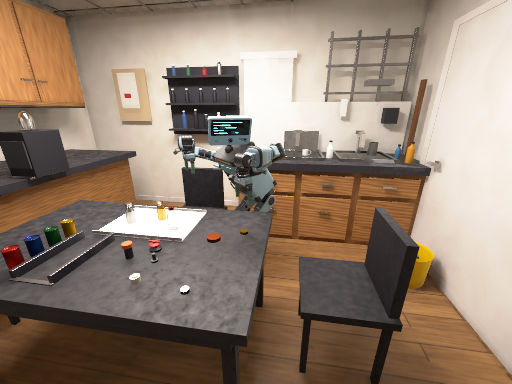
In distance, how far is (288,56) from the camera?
280.9 centimetres

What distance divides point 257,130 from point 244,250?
222.2cm

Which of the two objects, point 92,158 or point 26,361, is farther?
point 92,158

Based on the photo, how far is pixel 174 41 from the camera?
3.045 meters

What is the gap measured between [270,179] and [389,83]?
6.124ft

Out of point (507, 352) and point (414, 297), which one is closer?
point (507, 352)

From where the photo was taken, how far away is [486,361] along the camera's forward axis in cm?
139.9

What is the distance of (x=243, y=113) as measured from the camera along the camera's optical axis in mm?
3215

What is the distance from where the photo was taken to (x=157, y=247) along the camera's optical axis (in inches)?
46.12

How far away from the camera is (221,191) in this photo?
7.652ft

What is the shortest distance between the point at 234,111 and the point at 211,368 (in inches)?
111.20

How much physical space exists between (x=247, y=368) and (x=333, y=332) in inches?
24.94

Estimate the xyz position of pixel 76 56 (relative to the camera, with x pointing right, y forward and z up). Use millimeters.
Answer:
(-2610, 3315, 1970)

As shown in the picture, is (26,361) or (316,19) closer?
(26,361)

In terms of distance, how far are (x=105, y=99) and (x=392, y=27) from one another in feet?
13.065

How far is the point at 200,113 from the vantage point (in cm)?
324.9

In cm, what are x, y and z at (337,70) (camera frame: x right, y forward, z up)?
(102.3, 286.3, 152.6)

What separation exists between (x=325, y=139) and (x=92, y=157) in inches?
114.00

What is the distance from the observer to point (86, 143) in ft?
11.732

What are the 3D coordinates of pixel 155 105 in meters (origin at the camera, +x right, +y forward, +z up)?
(-1.487, 3.373, 1.280)

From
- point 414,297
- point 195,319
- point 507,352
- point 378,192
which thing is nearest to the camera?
point 195,319

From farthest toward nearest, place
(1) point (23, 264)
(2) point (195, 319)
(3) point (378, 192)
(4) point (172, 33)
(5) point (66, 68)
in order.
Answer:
1. (4) point (172, 33)
2. (5) point (66, 68)
3. (3) point (378, 192)
4. (1) point (23, 264)
5. (2) point (195, 319)

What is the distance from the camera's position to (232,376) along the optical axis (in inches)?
34.38
